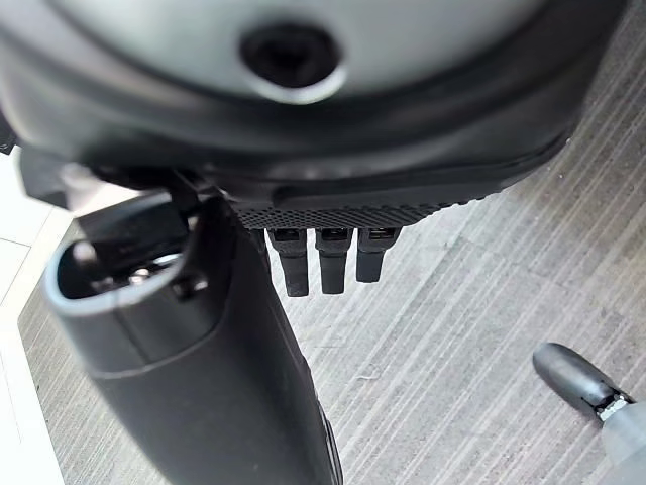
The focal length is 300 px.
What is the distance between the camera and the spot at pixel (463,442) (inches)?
22.8 inches.
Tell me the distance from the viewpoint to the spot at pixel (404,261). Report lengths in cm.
66.5 centimetres.
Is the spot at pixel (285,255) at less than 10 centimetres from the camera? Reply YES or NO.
NO.
